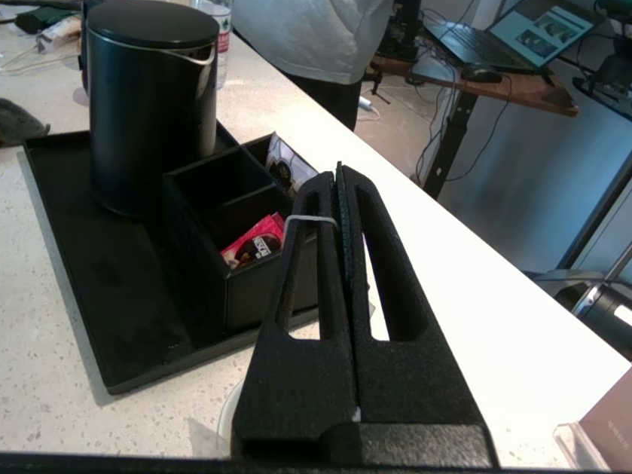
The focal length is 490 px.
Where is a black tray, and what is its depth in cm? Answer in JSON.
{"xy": [155, 335], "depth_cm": 38.9}
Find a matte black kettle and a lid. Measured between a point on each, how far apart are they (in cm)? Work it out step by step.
Matte black kettle: pixel (148, 60), depth ≈ 41.0 cm
Lid: pixel (141, 22), depth ≈ 43.5 cm
Offset across the image ≈ 4.4 cm
Depth offset = 43.5 − 41.0 = 2.5 cm
Straight-line distance = √(offset across the image² + depth offset²) = √(4.4² + 2.5²) = 5.1 cm
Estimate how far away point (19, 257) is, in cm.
44.1
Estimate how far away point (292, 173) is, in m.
0.461
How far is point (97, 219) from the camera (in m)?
0.495
